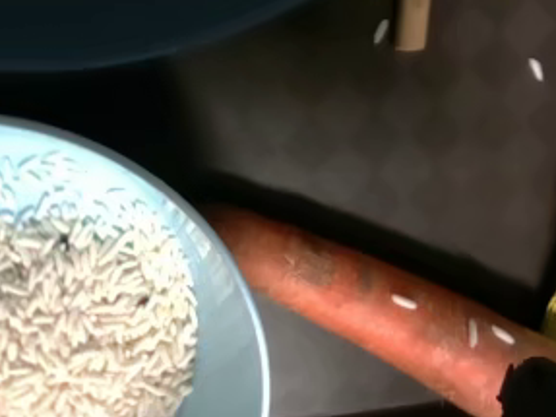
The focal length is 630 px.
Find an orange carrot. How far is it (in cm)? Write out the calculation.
Pixel: (429, 330)
Endpoints: (382, 357), (421, 279)
Apparent size = √((421 - 382)² + (357 - 279)²) = 87 px
Actual size ≈ 2.3 cm
Depth = focal length · actual size / apparent size = 630 · 2.3 / 87 = 16.7 cm
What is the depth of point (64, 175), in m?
0.15
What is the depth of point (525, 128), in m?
0.17
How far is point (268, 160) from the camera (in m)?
0.17
